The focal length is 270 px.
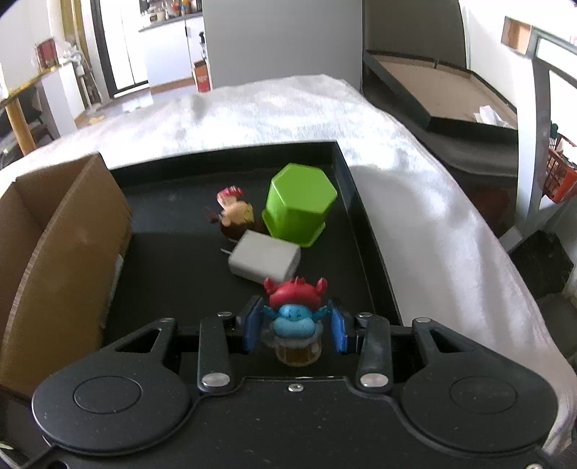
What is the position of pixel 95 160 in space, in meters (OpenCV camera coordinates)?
(-0.150, -0.058, 0.155)

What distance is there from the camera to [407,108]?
1.407 ft

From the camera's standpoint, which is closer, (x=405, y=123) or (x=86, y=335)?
(x=86, y=335)

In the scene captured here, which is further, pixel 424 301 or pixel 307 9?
pixel 307 9

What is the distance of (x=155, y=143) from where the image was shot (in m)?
0.378

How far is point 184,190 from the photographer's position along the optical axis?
264 mm

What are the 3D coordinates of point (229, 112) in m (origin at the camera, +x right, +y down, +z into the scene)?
(-0.115, -0.222, 0.431)

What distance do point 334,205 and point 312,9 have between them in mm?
1368

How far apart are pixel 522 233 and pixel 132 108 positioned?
8.545 feet

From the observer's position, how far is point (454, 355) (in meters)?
0.060

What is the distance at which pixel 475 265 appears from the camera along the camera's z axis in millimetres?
181

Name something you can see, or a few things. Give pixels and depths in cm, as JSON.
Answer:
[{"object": "black tray", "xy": [357, 204], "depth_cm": 21.2}, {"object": "white charger", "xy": [265, 257], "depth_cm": 18.7}, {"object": "green hexagonal cup", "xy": [299, 205], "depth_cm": 18.0}]

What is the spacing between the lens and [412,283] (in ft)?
0.596

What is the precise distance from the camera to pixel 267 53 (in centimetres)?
116.3

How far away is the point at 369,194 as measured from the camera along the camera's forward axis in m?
0.251

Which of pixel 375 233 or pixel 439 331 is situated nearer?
pixel 439 331

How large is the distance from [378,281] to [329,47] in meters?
1.470

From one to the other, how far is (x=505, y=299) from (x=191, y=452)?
226 mm
